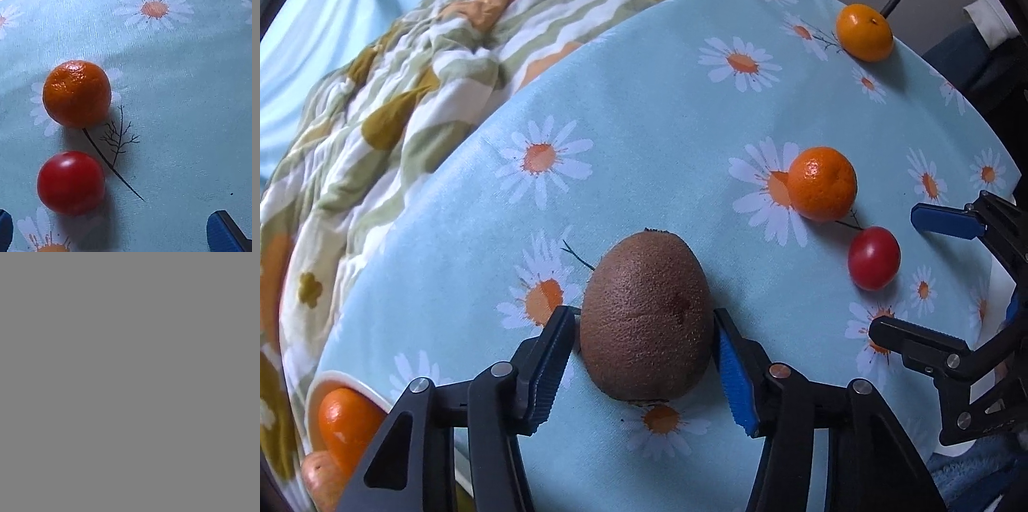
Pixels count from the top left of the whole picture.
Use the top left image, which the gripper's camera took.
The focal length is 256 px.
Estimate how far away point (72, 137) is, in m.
0.147
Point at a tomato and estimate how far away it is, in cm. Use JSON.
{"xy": [71, 188], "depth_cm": 11.1}
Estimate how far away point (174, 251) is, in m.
0.113
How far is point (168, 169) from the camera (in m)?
0.130
